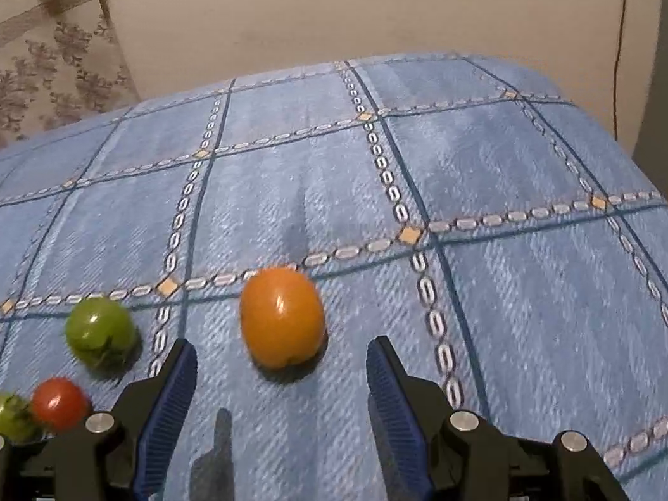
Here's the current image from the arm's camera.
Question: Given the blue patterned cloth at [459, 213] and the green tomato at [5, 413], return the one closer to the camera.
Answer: The green tomato.

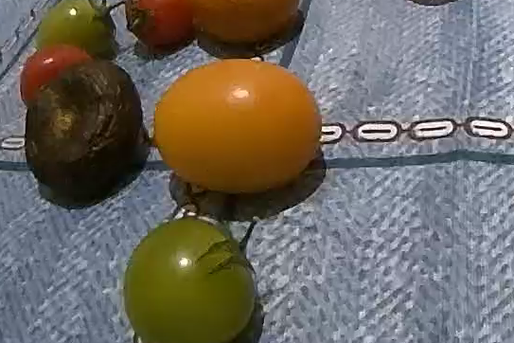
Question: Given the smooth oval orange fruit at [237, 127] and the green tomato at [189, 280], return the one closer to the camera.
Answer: The green tomato.

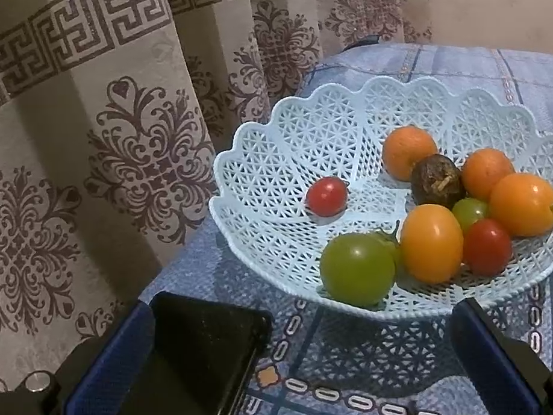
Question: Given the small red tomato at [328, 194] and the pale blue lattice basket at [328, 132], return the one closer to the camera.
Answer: The small red tomato.

